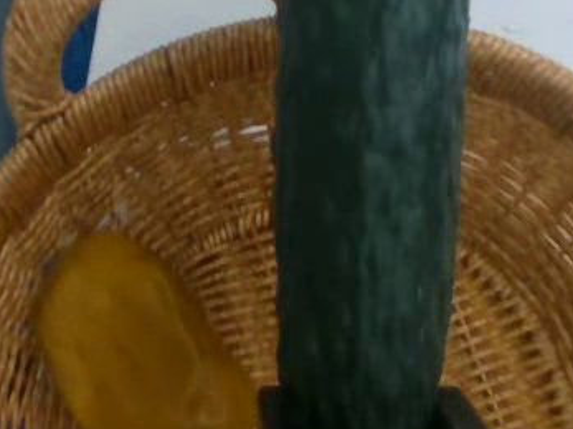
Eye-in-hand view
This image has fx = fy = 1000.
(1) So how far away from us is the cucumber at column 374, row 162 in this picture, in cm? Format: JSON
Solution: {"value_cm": 14.8}
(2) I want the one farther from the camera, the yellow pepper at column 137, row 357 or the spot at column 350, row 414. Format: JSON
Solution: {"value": "yellow pepper at column 137, row 357"}
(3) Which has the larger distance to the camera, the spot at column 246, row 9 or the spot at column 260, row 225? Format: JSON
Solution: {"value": "spot at column 246, row 9"}
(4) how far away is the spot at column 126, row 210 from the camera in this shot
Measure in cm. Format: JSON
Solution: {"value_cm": 35.3}
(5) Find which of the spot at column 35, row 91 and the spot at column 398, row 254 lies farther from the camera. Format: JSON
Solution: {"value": "spot at column 35, row 91"}
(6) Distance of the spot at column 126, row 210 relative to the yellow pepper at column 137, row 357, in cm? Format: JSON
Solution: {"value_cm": 5.5}
